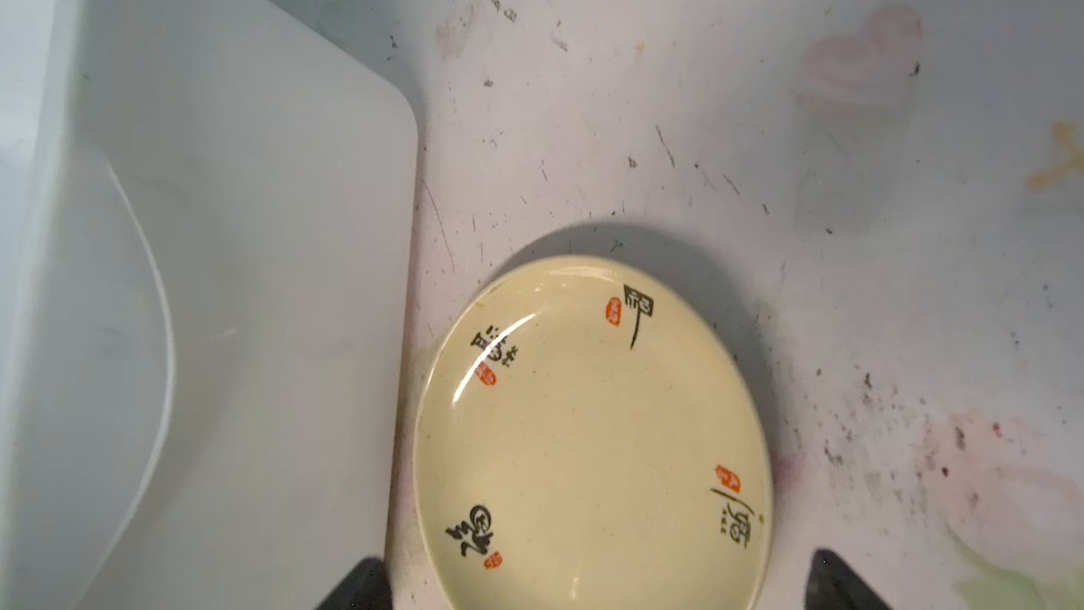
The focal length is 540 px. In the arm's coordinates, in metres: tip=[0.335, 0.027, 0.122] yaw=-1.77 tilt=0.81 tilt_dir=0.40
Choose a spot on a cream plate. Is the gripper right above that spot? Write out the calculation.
Cream plate: at (594, 486)
Spot straight below the gripper: (738, 482)
Gap right in the picture ≈ -0.058 m
Gap up in the picture ≈ -0.008 m
Picture right, in the arm's axes = (cos(yaw), sin(yaw)) = (cos(-1.77), sin(-1.77)) = (-0.198, -0.980)
Picture up, in the arm's axes = (-sin(yaw), cos(yaw)) = (0.980, -0.198)
Move = gap right × picture right + gap up × picture up = -0.058 × (-0.198, -0.980) + (-0.008) × (0.980, -0.198) = (0.004, 0.058) m
New position = tip + move = (0.335, 0.027) + (0.004, 0.058) = (0.339, 0.085) m
Length of the move = √(0.004² + 0.058²) = 0.058 m
Lined up (within 0.02 m)? 0.058 ≥ 0.02, so no
